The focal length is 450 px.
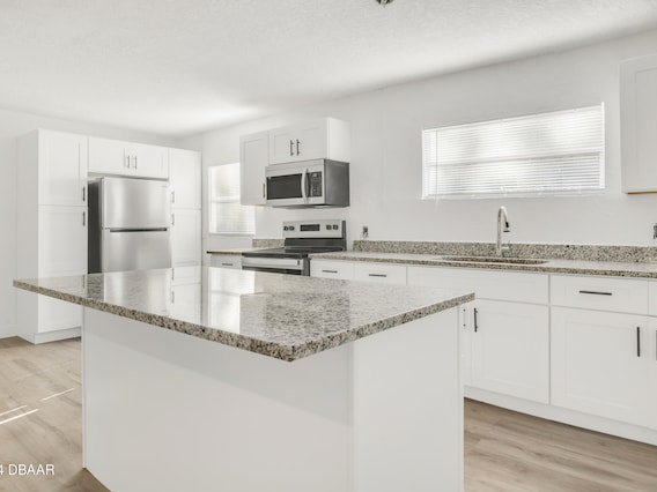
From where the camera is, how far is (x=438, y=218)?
3794 mm

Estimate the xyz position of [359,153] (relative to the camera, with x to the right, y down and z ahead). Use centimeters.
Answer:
(29, -89, 432)

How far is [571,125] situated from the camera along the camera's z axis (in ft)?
10.4

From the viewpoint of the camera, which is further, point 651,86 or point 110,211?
point 110,211

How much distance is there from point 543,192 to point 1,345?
512cm

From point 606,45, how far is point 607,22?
0.32m

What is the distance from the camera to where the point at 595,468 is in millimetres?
2156

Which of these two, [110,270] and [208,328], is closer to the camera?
[208,328]

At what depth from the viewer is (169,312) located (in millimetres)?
1250

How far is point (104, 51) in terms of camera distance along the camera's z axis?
324 centimetres

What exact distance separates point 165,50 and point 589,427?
3.64 meters

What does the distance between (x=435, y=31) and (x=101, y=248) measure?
150 inches

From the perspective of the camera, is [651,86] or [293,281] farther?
[651,86]

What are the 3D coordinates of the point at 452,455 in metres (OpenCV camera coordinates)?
(0.42, 0.71, 1.54)

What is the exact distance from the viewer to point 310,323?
110 centimetres

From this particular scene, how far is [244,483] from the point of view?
1353 mm

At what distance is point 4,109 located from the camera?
4733 mm

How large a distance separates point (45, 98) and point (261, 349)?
4600mm

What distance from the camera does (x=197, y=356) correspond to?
1519mm

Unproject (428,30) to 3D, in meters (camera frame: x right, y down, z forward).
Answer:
(0.64, -1.38, 2.90)

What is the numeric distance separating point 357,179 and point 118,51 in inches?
87.2

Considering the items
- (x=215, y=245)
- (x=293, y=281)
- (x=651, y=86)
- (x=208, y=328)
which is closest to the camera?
(x=208, y=328)

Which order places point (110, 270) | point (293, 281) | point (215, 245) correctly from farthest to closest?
1. point (215, 245)
2. point (110, 270)
3. point (293, 281)
